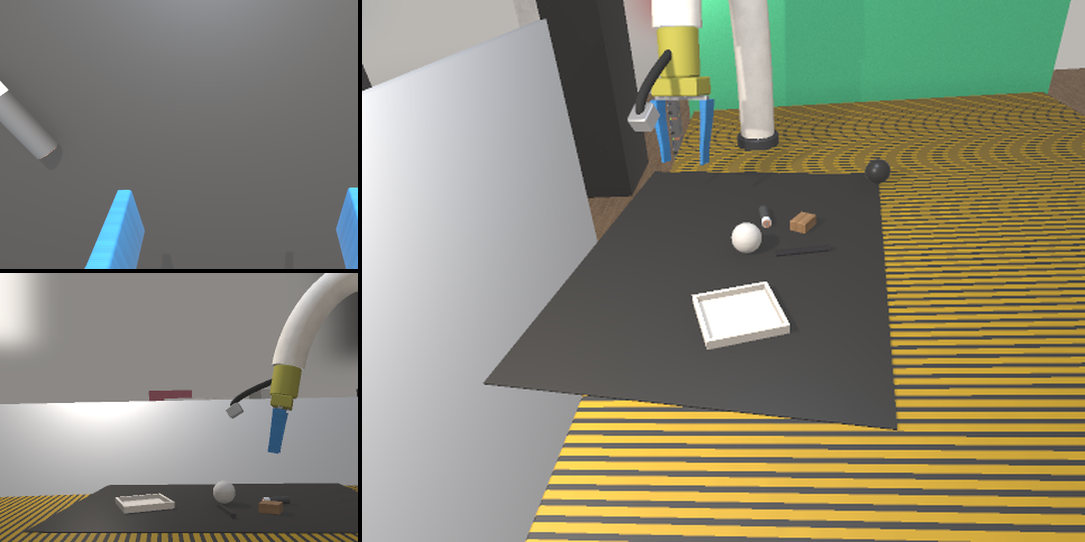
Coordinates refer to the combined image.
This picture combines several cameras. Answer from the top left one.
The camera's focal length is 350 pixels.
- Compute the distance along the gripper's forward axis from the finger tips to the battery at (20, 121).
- ~0.08 m
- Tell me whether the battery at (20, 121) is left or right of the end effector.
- left
